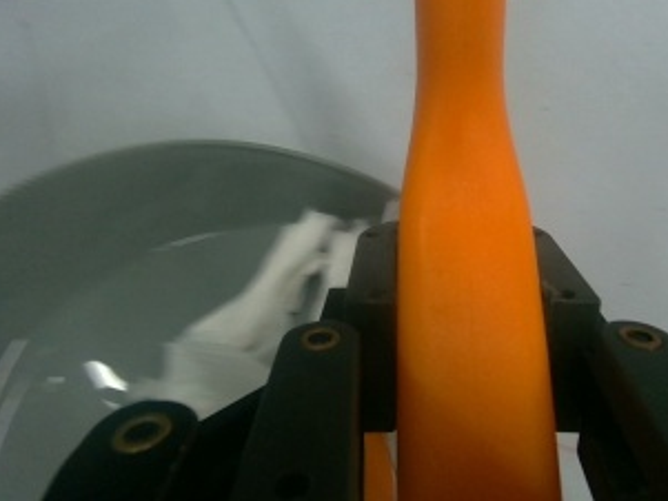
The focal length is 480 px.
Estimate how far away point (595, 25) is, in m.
0.19
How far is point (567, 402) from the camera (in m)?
0.08
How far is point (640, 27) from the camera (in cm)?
18.9
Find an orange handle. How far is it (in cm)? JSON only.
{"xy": [476, 386], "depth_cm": 6.8}
